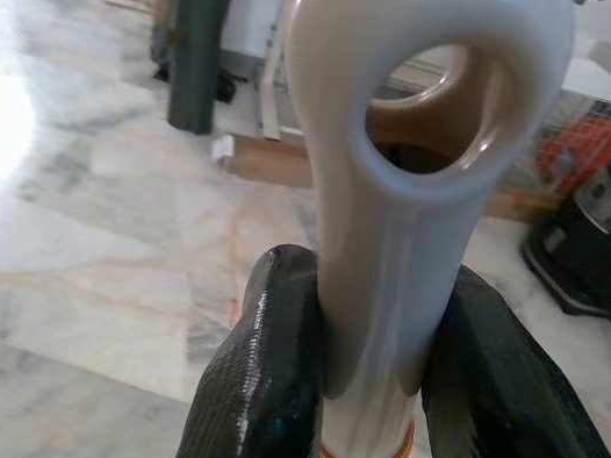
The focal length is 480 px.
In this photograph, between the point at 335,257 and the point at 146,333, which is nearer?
the point at 335,257

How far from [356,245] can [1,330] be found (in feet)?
3.024

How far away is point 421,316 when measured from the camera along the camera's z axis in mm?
68

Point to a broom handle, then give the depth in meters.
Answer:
[403, 256], 0.061 meters

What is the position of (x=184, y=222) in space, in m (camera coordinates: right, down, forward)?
(-0.269, -0.014, 1.072)

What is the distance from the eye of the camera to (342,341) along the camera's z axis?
73mm

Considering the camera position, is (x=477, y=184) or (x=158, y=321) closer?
(x=477, y=184)

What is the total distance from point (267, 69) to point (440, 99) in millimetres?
1497

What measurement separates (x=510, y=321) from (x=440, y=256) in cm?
1.9

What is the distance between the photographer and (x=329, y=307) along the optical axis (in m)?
0.072

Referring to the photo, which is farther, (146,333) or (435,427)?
(146,333)

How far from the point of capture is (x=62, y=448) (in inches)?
27.76

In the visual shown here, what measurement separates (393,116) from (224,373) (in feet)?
0.134

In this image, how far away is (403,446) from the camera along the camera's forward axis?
0.099m

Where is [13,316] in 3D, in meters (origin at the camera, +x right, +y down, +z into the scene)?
(-0.498, 0.150, 0.830)

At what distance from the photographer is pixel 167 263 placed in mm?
979

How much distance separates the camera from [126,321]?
2.851ft

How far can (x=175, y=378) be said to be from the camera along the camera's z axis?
2.691 feet
